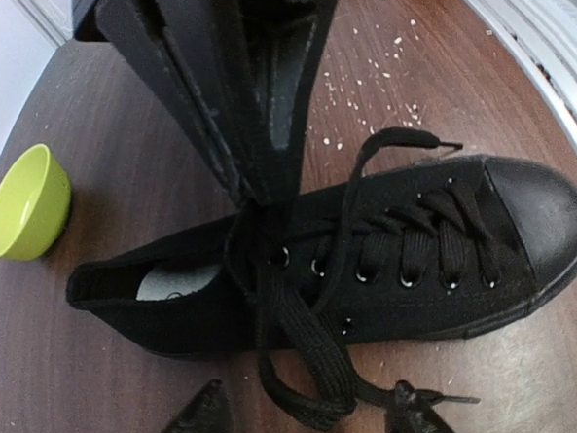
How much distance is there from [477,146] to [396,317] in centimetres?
12.9

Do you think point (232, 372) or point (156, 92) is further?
point (232, 372)

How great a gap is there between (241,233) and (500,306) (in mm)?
105

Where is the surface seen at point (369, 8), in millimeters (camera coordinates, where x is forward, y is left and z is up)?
(268, -75, 203)

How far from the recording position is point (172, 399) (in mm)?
165

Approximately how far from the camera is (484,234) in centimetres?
10.7

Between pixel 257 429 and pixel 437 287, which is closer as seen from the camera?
pixel 437 287

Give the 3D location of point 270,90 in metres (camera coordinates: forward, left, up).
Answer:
(0.097, 0.006, 0.039)

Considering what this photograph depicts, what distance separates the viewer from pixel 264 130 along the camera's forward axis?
82 mm

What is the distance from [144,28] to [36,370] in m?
0.287

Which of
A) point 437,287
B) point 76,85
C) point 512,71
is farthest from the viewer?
point 76,85

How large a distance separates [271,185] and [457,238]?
0.244 feet

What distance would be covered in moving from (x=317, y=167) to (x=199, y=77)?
13.8 centimetres

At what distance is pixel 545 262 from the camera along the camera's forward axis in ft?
0.339

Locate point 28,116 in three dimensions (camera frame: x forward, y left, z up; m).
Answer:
(0.430, 0.451, 0.177)

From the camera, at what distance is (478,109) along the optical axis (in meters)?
0.189

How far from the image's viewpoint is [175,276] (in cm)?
15.9

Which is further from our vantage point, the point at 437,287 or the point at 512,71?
the point at 512,71

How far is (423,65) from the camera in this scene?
0.218 meters

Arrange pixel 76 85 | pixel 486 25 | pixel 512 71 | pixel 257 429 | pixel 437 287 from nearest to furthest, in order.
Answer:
pixel 437 287, pixel 257 429, pixel 512 71, pixel 486 25, pixel 76 85

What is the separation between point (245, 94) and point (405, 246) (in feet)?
0.252

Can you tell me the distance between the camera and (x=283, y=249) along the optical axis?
0.121 metres

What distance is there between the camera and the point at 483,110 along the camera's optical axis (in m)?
0.188
